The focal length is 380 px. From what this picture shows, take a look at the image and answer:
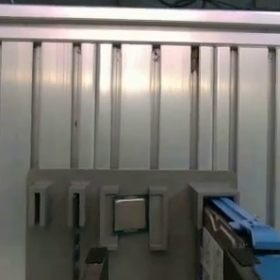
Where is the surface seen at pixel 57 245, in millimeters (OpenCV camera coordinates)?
(-80, 102, 371)

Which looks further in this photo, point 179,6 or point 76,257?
point 179,6

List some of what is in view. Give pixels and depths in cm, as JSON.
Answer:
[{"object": "small square processor chip", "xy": [129, 214], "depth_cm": 36.3}]

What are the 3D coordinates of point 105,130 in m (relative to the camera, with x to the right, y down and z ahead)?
(-0.035, -0.010, 0.376)

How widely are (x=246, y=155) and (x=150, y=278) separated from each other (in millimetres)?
156

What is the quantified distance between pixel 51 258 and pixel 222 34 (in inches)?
11.09

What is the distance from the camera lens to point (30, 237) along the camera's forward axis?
0.371m

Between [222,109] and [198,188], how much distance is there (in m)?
0.087

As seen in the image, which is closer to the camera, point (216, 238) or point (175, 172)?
point (216, 238)

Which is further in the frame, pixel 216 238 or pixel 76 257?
pixel 76 257

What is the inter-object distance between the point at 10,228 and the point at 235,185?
0.748 feet

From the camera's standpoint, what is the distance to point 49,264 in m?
0.372

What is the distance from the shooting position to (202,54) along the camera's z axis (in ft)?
1.235

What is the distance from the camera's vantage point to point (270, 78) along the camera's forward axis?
1.263ft

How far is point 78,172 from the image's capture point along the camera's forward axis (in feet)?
1.216

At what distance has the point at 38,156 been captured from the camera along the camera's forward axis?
37.6 centimetres

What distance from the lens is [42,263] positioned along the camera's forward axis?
0.372 meters

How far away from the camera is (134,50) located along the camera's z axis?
0.375 meters
